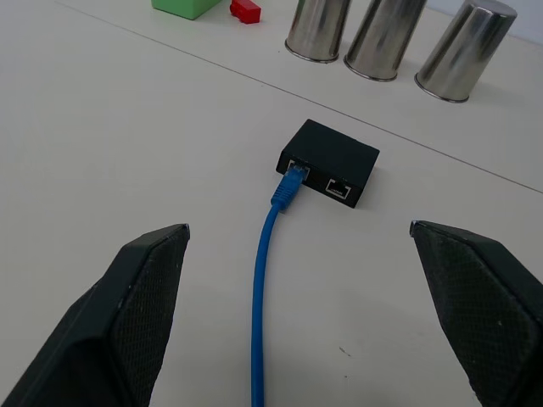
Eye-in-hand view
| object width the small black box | 5.3 centimetres |
